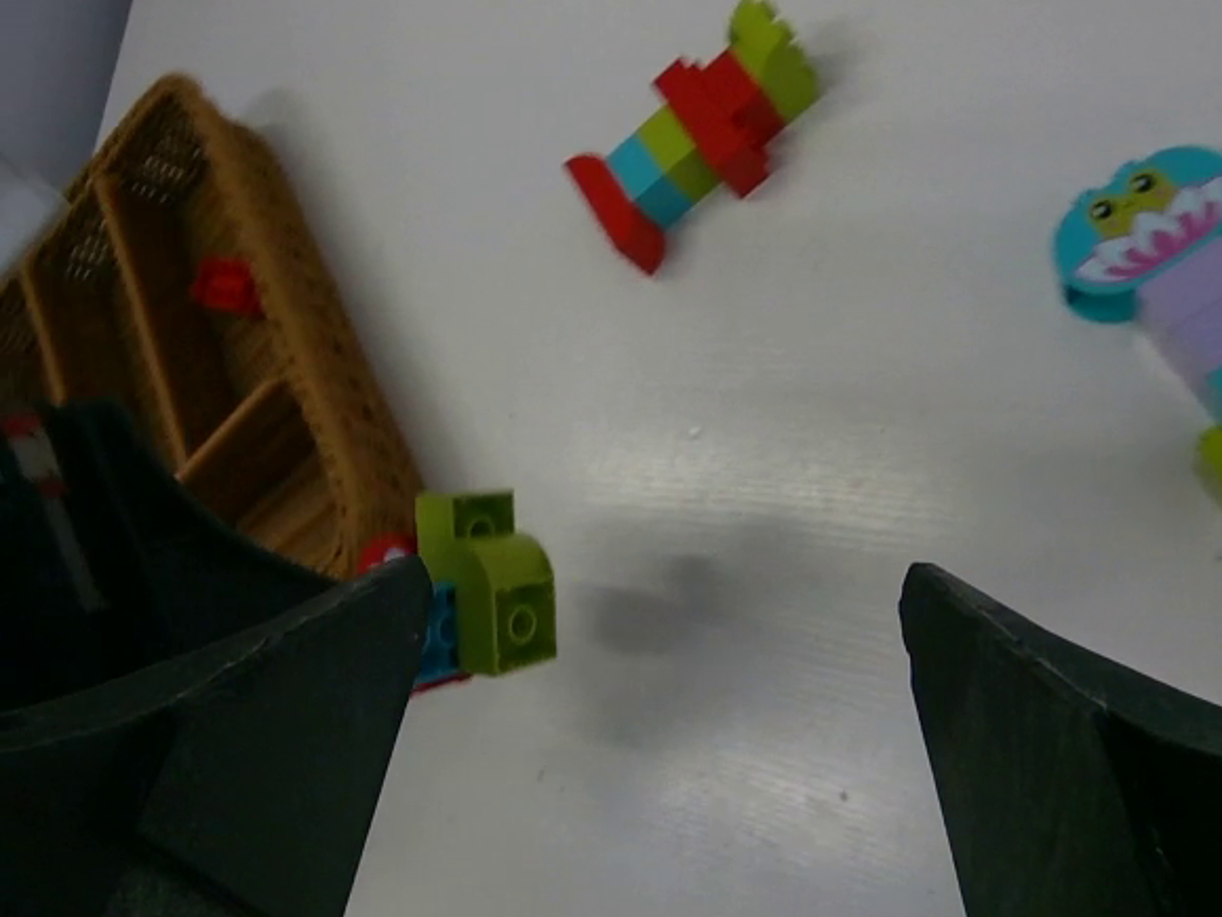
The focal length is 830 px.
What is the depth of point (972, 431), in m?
0.327
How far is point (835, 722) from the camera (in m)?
0.330
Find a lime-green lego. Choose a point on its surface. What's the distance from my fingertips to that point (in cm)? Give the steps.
Where the fingertips would meet: at (660, 578), depth ≈ 14.9 cm
Lime-green lego: at (765, 47), depth ≈ 35.1 cm
Ahead = object depth - fingertip depth = 35.1 - 14.9 = 20.2 cm
Right of the fingertips ≈ 3.8 cm
Down from the fingertips ≈ -20.1 cm
Total distance = sqrt(ahead^2 + right^2 + down^2) = sqrt(20.2^2 + 3.8^2 + (-20.1)^2) = 28.7 cm
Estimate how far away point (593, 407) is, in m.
0.410
